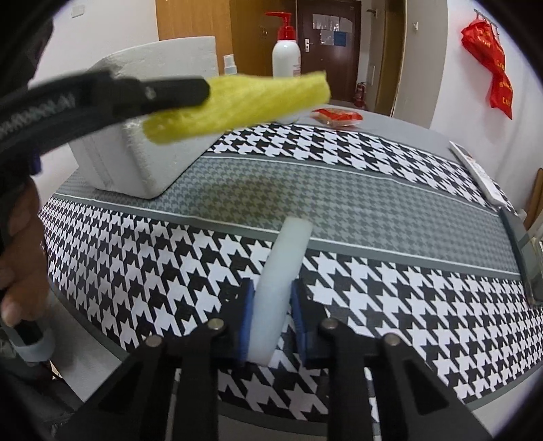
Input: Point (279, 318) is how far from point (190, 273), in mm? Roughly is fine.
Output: 72 millimeters
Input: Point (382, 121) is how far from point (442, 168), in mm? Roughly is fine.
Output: 173 millimeters
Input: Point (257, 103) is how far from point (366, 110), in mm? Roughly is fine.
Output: 3456 millimeters
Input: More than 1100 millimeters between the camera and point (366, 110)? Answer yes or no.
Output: yes
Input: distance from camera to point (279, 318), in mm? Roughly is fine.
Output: 113 millimeters
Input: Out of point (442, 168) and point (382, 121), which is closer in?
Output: point (442, 168)
